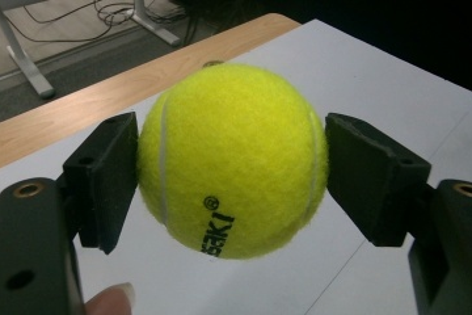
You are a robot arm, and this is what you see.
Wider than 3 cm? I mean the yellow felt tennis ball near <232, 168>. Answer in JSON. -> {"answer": true}
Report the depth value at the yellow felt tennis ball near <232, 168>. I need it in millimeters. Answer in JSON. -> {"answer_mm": 83}
